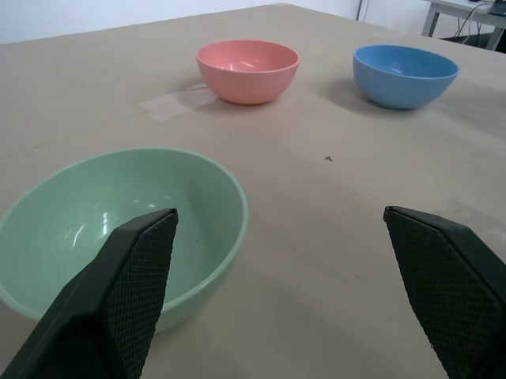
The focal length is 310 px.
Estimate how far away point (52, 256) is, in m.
0.185
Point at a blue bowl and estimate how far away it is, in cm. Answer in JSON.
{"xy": [425, 70], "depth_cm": 42.7}
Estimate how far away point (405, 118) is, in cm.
38.1
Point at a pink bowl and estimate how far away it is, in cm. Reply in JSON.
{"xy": [266, 78], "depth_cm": 35.4}
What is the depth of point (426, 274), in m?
0.079
